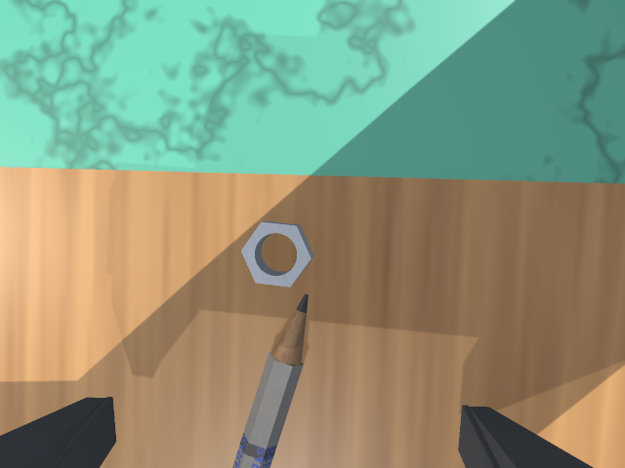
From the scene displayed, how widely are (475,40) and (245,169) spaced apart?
2.19 inches

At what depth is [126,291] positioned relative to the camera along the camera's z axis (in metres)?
0.114

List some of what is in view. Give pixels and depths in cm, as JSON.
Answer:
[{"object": "nut", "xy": [260, 265], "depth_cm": 10.5}]

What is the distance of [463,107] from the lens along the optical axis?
0.104 m

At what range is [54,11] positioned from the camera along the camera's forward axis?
0.369 feet

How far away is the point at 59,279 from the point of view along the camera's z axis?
0.378ft

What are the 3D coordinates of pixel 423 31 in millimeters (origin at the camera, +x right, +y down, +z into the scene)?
(23, -43, 104)

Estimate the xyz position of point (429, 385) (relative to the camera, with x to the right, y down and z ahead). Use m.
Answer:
(0.025, 0.033, 0.108)

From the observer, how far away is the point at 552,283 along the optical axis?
0.341ft

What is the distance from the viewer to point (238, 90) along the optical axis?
10.9 centimetres

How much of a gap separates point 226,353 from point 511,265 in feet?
0.214

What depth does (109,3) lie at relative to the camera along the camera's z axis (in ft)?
0.364

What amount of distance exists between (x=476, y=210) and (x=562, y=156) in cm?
2.0

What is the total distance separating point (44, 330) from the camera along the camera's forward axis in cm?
11.6

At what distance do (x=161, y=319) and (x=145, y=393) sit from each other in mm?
18
